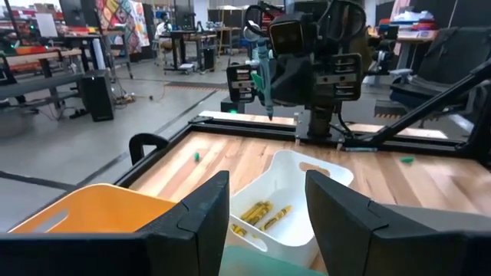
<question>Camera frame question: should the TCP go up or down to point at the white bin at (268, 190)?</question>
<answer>down</answer>
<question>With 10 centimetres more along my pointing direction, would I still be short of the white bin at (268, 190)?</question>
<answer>yes</answer>
